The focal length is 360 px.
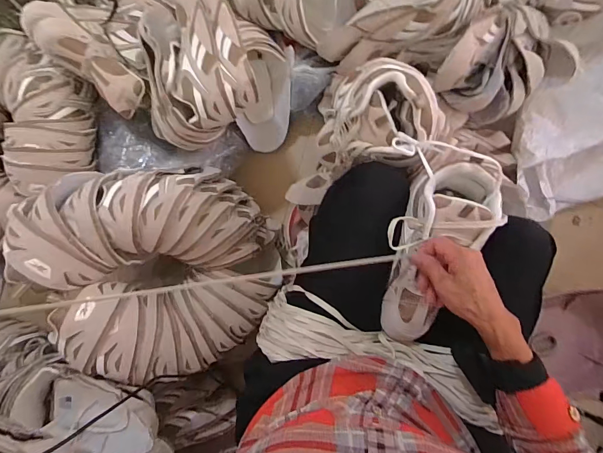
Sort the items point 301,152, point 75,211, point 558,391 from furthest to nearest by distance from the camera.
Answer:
point 301,152 → point 75,211 → point 558,391

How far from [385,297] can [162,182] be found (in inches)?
16.63

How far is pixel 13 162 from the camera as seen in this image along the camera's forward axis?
72.7 cm

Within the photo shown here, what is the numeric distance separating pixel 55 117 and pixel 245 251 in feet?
1.555

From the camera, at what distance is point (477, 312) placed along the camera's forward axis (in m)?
0.385

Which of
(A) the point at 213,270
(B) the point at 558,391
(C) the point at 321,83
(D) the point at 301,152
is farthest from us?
(D) the point at 301,152

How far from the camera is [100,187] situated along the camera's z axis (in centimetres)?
61.4

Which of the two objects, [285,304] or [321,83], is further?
[321,83]

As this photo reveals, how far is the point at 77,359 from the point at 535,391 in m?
0.629

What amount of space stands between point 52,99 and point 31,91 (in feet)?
0.119

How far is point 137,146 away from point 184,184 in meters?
0.225

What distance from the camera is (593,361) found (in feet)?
2.955

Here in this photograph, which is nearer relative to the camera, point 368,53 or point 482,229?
point 482,229

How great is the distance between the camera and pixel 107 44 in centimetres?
69.1

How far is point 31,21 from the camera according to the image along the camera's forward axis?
666 mm

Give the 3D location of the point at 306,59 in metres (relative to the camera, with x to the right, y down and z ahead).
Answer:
(0.012, -0.392, 0.844)

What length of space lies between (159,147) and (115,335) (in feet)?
1.330

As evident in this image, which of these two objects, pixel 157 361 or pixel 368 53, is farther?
pixel 368 53

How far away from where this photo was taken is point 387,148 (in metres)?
0.497

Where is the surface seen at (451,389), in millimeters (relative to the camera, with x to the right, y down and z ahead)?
(199, 216, 477)

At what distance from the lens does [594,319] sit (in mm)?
866

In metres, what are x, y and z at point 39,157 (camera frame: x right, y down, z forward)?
(-0.531, -0.140, 0.729)

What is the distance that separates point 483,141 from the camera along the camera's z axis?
80.8 cm
